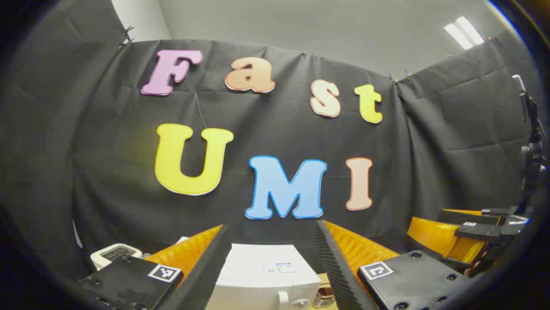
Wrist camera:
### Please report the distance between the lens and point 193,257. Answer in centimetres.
About 10 cm.

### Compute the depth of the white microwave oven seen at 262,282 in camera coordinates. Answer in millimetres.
About 370 mm.

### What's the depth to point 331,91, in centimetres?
About 97 cm.

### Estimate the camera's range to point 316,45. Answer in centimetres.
About 186 cm.

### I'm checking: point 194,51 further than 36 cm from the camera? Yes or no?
Yes.

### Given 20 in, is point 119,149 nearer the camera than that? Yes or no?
No.

